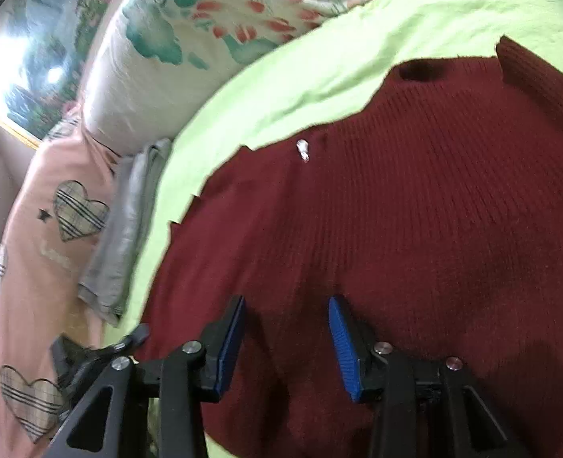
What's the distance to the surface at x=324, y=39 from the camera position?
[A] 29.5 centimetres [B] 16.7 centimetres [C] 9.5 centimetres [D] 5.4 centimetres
[A] 29.5 centimetres
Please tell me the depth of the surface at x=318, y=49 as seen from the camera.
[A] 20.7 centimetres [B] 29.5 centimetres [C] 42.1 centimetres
[B] 29.5 centimetres
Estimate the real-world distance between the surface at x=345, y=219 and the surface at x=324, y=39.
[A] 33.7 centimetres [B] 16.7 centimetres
[A] 33.7 centimetres
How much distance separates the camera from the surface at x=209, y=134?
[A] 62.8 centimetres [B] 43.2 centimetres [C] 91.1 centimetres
[B] 43.2 centimetres
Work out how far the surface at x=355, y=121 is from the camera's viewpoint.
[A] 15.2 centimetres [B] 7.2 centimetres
[A] 15.2 centimetres
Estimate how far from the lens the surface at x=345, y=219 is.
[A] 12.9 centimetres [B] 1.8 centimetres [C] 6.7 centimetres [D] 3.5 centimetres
[A] 12.9 centimetres
